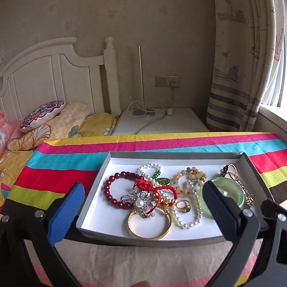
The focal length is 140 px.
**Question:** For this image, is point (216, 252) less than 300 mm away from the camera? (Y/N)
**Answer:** Y

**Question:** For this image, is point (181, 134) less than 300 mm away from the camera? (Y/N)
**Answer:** N

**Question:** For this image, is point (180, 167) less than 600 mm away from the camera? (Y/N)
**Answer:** Y

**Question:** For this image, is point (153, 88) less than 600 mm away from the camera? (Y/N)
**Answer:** N

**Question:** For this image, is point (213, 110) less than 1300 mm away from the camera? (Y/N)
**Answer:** Y

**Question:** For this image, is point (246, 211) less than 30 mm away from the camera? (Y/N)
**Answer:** N

